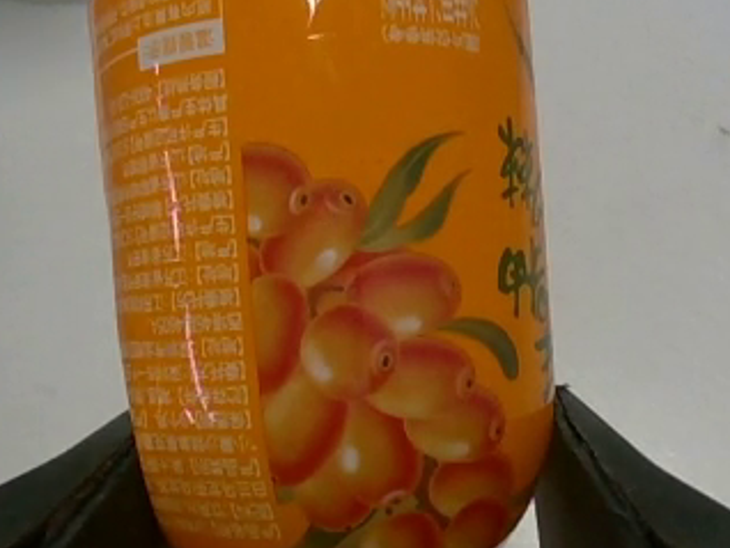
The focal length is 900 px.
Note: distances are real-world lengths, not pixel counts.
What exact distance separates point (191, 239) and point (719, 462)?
10.47 inches

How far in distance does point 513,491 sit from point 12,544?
61mm

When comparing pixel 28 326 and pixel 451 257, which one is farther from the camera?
pixel 28 326

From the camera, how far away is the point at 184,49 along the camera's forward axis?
0.354ft

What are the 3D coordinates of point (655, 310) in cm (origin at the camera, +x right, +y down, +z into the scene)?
(11.5, 1.5, 35.1)

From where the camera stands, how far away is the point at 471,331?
0.362 ft

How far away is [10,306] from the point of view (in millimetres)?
424

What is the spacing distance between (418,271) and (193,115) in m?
0.032

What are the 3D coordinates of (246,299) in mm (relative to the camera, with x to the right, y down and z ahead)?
(-14, 3, 106)

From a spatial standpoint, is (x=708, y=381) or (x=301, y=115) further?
(x=708, y=381)

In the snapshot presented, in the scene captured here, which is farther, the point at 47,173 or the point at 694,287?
the point at 47,173

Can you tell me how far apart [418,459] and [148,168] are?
0.158ft

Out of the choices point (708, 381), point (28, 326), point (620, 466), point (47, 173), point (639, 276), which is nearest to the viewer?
point (620, 466)

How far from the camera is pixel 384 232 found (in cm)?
10.7

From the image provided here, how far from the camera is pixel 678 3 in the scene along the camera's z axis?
0.427 metres

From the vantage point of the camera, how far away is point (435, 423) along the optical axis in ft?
0.354

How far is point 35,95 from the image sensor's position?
0.492m

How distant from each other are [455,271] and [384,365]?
0.048 feet

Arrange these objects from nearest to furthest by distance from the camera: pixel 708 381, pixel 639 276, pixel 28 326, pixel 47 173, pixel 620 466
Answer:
1. pixel 620 466
2. pixel 708 381
3. pixel 639 276
4. pixel 28 326
5. pixel 47 173

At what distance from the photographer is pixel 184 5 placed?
10.8 centimetres

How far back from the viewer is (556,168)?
395 millimetres

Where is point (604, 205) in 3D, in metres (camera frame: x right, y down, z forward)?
(0.103, -0.029, 0.380)
